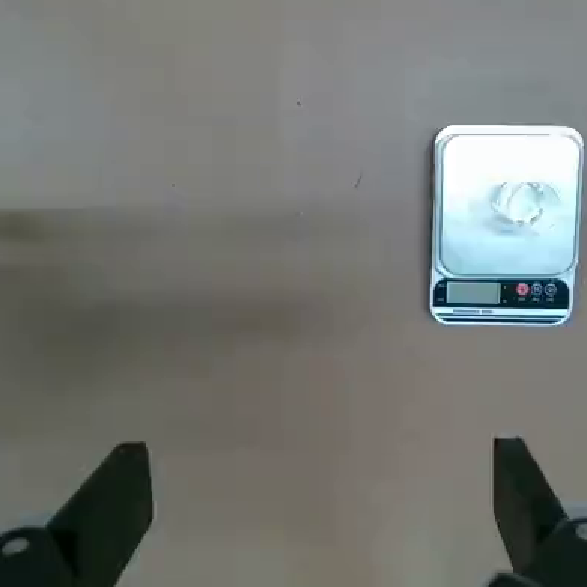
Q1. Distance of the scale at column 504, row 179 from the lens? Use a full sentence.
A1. The depth of the scale at column 504, row 179 is 57 cm.

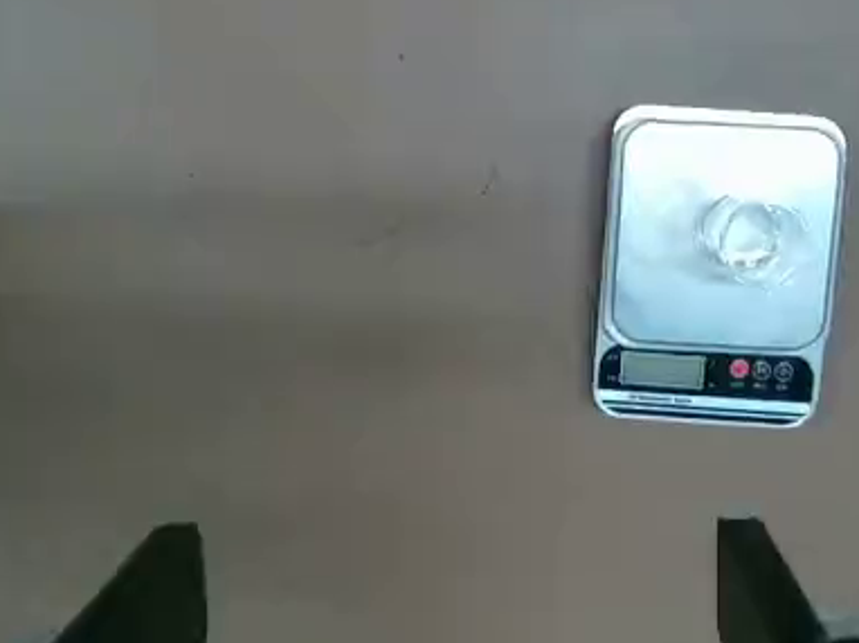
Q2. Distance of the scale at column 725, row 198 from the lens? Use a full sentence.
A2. The depth of the scale at column 725, row 198 is 54 cm.

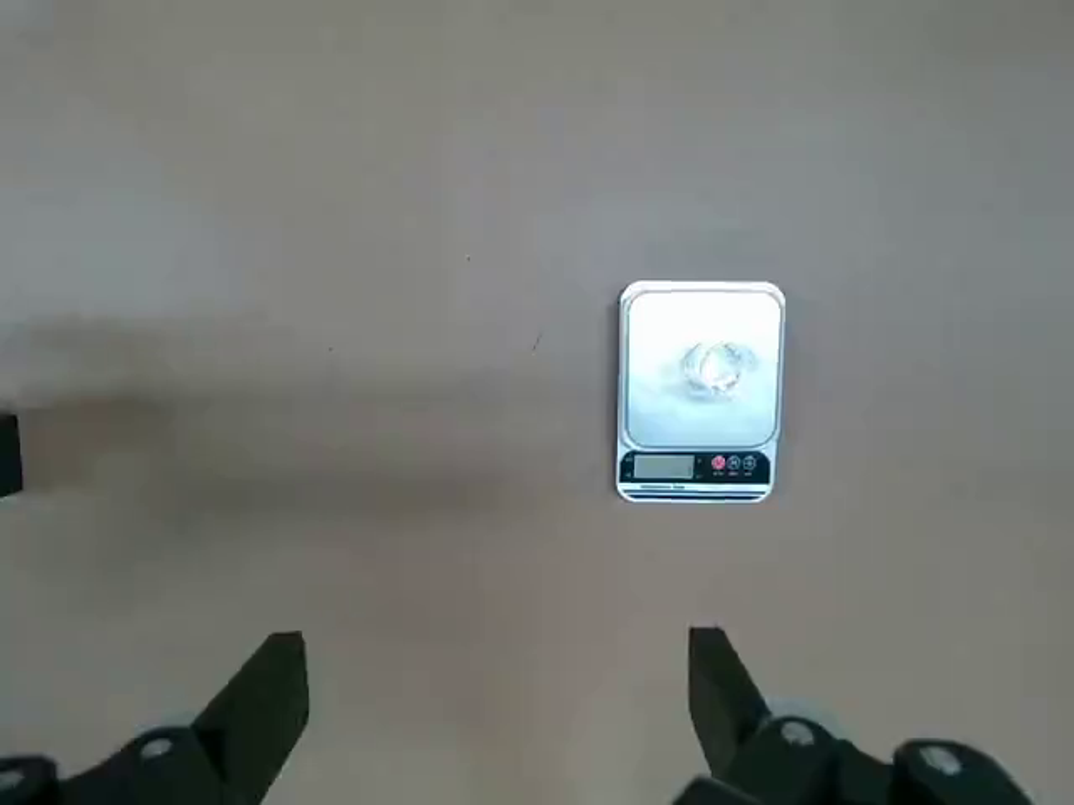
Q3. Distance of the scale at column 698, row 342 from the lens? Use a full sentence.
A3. The depth of the scale at column 698, row 342 is 57 cm.

